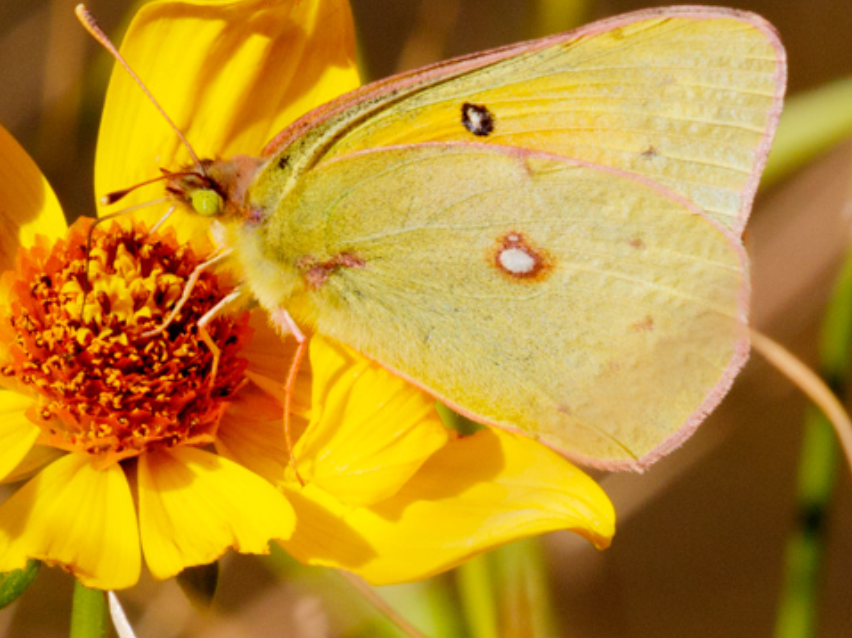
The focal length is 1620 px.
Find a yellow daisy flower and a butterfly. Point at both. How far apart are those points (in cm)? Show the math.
Yellow daisy flower: at (143, 351), depth ≈ 7.9 cm
Butterfly: at (530, 227), depth ≈ 8.2 cm
Difference across the image ≈ 2.0 cm
Depth difference = 8.2 − 7.9 = 0.3 cm
Total distance = √(difference across the image² + depth difference²) = √(2.0² + 0.3²) = 2.0 cm
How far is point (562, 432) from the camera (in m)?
0.08
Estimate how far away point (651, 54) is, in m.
0.08
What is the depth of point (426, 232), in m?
0.08
